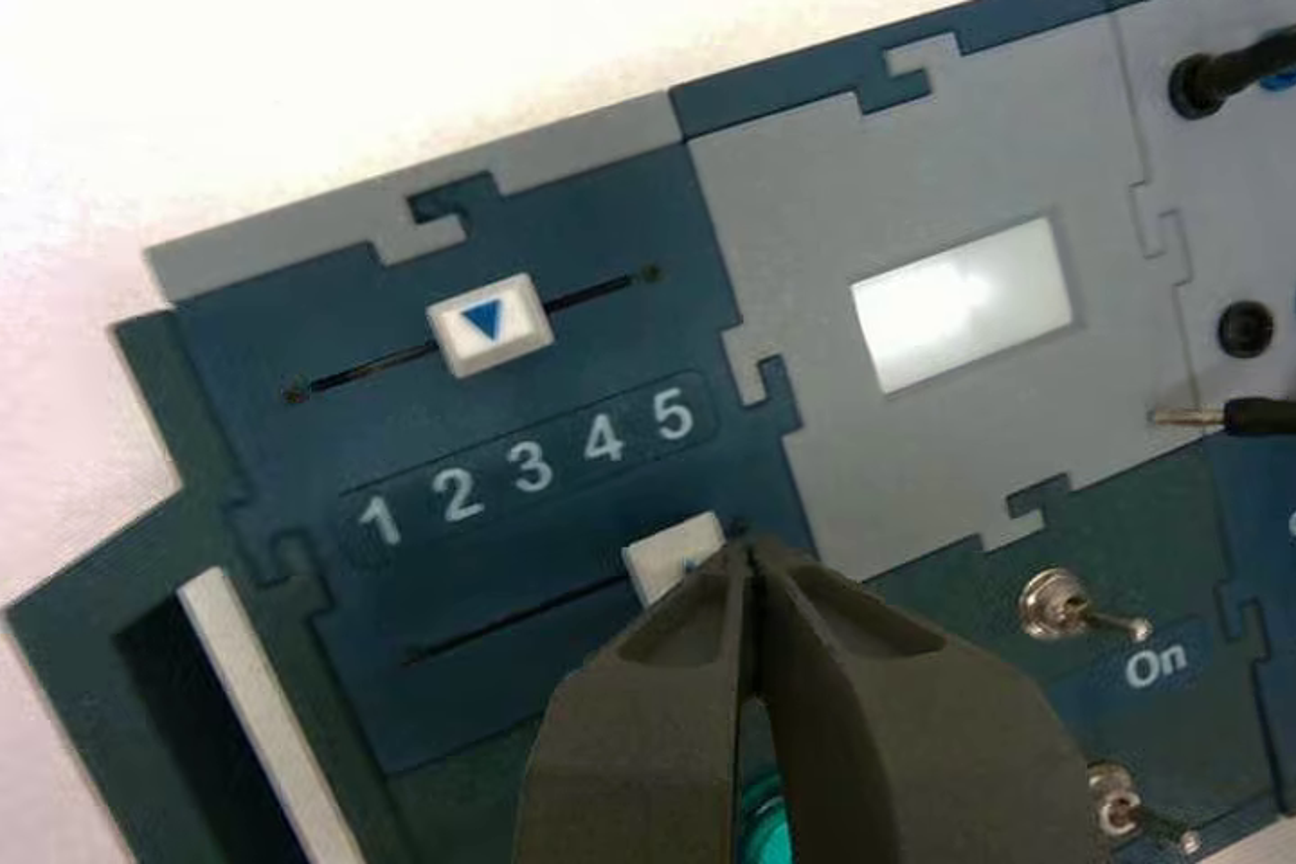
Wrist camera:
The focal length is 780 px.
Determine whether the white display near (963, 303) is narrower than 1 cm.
no
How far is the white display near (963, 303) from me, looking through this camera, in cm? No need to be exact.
17 cm or so.
